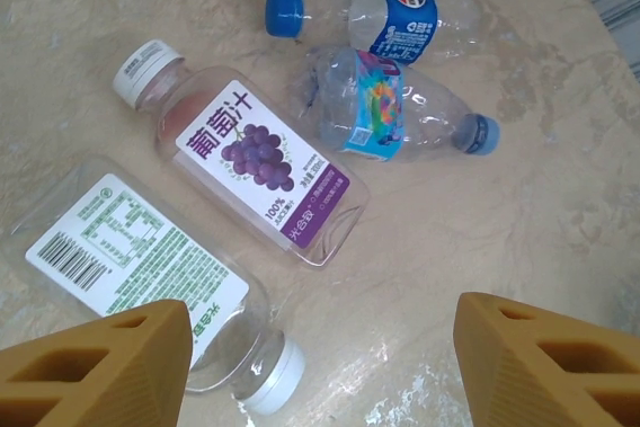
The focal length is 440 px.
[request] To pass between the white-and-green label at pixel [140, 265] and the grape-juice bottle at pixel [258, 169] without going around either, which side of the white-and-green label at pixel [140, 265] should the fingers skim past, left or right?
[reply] right
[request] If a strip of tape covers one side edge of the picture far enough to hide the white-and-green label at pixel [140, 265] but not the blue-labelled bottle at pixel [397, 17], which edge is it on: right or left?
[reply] left
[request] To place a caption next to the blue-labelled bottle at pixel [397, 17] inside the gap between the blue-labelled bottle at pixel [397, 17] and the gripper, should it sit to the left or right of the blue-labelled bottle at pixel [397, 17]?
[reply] left
